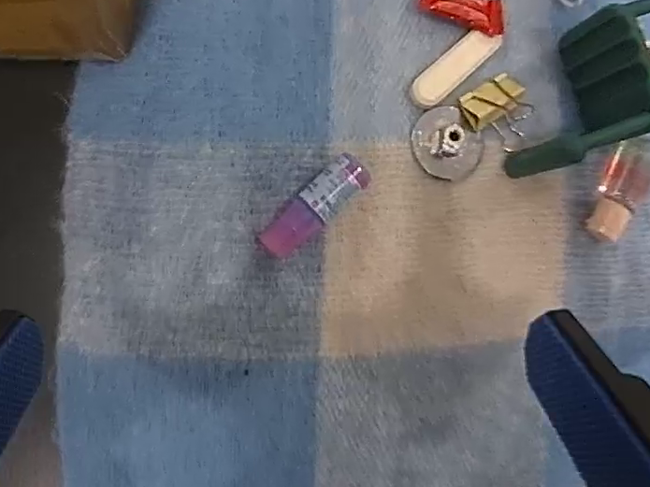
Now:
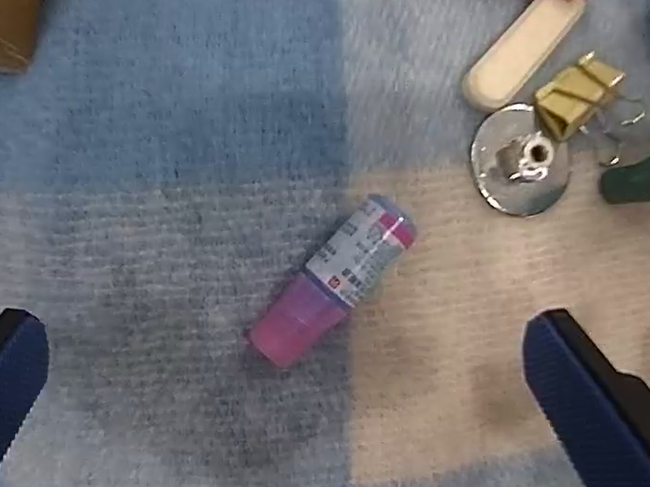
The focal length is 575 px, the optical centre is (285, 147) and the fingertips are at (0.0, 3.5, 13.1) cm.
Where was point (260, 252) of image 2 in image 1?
[269, 187]
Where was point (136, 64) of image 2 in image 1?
[198, 62]
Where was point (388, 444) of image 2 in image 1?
[347, 327]
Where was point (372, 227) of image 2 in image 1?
[341, 171]
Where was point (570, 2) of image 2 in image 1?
[491, 38]
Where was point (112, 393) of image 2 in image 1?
[163, 277]
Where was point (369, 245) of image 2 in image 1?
[338, 182]
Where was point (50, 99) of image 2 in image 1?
[140, 80]
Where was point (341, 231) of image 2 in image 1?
[322, 173]
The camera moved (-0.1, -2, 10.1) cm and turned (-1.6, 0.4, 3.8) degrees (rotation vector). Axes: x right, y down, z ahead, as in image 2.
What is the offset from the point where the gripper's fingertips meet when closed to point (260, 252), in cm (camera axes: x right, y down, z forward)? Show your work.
Same point in image 1: (269, 187)
Lens distortion: small
Corrected for the turn = (269, 187) rotated by (1.6, -0.4, -3.8) degrees = (267, 172)
Shift in y = 172 - 252 = -80 px
Pixels from centre = 172 - 147 = 25 px
Depth = (focal length * move down - pixels from centre * move ahead) / shift = (575 * (-2) - 25 * 10.1) / (-80) = (-1150 - 252.5) / (-80) = -1402.5 / (-80) = 17.5 cm
Right of the camera = (x - centre x) * depth / focal length = (260 - 285) * 17.5 / 575 = -0.8 cm
Down from the camera = (y - centre y) * depth / focal length = (252 - 147) * 17.5 / 575 = 3.2 cm
From the fingertips = (right, down, depth) - fingertips = (-0.8, 3.2, 17.5) - (0.0, 3.5, 13.1) = (-0.8, -0.3, 4.4) cm
Would the fingertips close on that exact spot? no
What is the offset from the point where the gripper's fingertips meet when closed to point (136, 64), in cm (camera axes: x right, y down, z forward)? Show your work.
Same point in image 1: (198, 62)
Lens distortion: small
Corrected for the turn = (198, 62) rotated by (1.6, -0.4, -3.8) degrees = (187, 52)
Shift in x = 187 - 136 = 51 px
Pixels from centre = 187 - 285 = -98 px
Depth = (focal length * move right - pixels from centre * move ahead) / shift = (575 * (-0.1) - (-98) * 10.1) / 51 = (-57.5 - (-989.8)) / 51 = 932.3 / 51 = 18.3 cm
Right of the camera ≈ -4.9 cm
Down from the camera ≈ -2.7 cm
From the fingertips = (right, down, depth) - fingertips = (-4.9, -2.7, 18.3) - (0.0, 3.5, 13.1) = (-4.9, -6.2, 5.2) cm
Would the fingertips close on that exact spot? no
